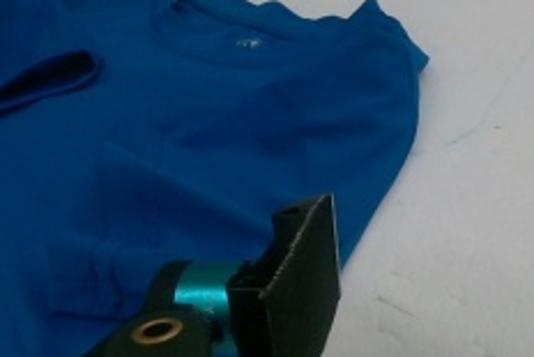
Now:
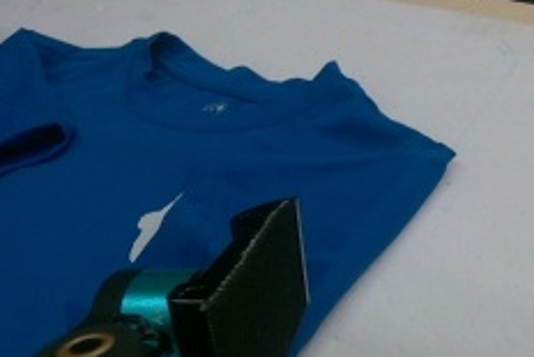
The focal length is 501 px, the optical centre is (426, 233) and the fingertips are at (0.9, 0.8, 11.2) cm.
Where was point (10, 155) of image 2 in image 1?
[38, 83]
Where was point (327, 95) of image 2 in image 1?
[365, 35]
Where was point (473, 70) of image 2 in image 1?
[513, 15]
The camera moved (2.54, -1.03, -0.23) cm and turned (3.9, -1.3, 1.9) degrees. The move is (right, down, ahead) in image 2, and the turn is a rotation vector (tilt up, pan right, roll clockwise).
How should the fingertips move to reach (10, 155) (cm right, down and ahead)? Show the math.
Match in image 1: (38, 83)
Lens distortion: small
Without the rotation = (38, 83) rotated by (-3.9, 1.3, -1.9) degrees = (58, 134)
Disparity in x = 58 - 10 = 48 px
Pixels from centre = 58 - 426 = -368 px
Depth = (focal length · move right - pixels from centre · move ahead) / disparity = (501 · 2.54 - (-368) · (-0.23)) / 48 = (1272.54 - 84.64) / 48 = 1187.9 / 48 = 24.7 cm
Right of the camera ≈ -20.7 cm
Down from the camera ≈ -3.9 cm
Offset = (right, down, depth) - fingertips = (-20.7, -3.9, 24.7) - (0.9, 0.8, 11.2) = (-21.6, -4.7, 13.5) cm
Between the fingers? no
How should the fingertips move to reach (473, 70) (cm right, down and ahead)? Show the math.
Match in image 1: (513, 15)
Lens distortion: small
Without the rotation = (513, 15) rotated by (-3.9, 1.3, -1.9) degrees = (516, 51)
Disparity in x = 516 - 473 = 43 px
Pixels from centre = 516 - 426 = 90 px
Depth = (focal length · move right - pixels from centre · move ahead) / disparity = (501 · 2.54 - 90 · (-0.23)) / 43 = (1272.54 - (-20.7)) / 43 = 1293.24 / 43 = 30.1 cm
Right of the camera = (x - centre x) · depth / focal length = (473 - 426) · 30.1 / 501 = 2.8 cm
Down from the camera = (y - centre y) · depth / focal length = (70 - 233) · 30.1 / 501 = -9.8 cm
Offset = (right, down, depth) - fingertips = (2.8, -9.8, 30.1) - (0.9, 0.8, 11.2) = (1.9, -10.6, 18.9) cm
Between the fingers? no
